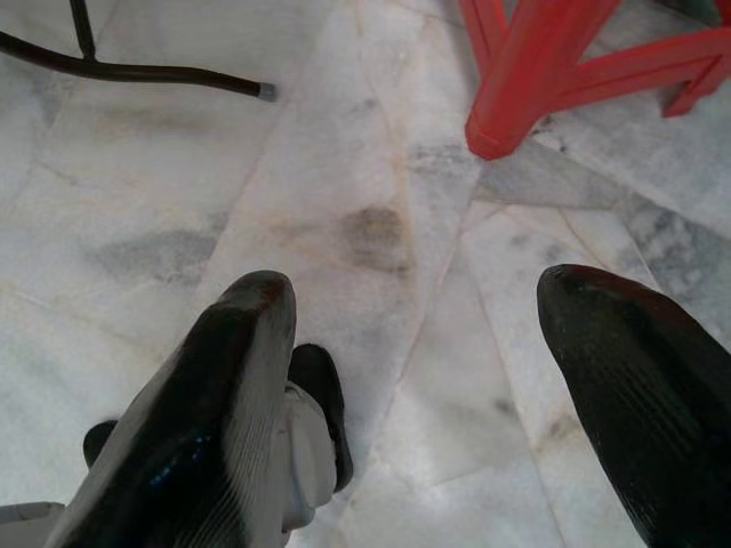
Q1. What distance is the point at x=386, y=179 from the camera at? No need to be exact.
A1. about 0.68 meters

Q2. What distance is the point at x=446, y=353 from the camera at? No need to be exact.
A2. about 0.64 meters

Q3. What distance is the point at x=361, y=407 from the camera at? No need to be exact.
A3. about 0.64 meters

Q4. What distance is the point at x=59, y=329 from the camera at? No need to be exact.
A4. about 0.66 meters

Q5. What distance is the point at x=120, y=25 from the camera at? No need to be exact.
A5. about 0.74 meters

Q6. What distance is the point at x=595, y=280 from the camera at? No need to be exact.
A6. about 0.08 meters

